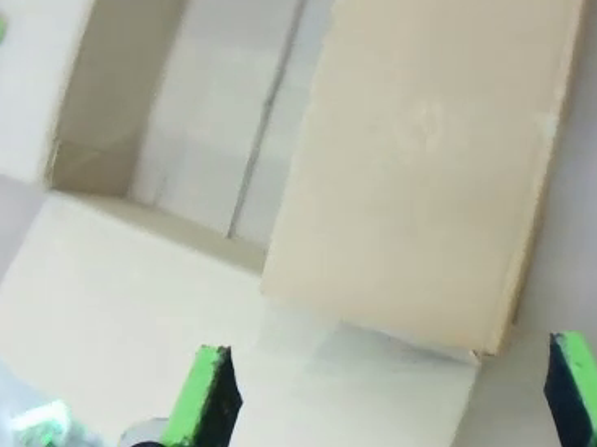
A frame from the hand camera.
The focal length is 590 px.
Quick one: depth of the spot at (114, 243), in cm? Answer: 39.6 centimetres.
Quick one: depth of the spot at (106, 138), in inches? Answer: 19.0 inches.
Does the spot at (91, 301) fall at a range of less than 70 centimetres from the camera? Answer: Yes.
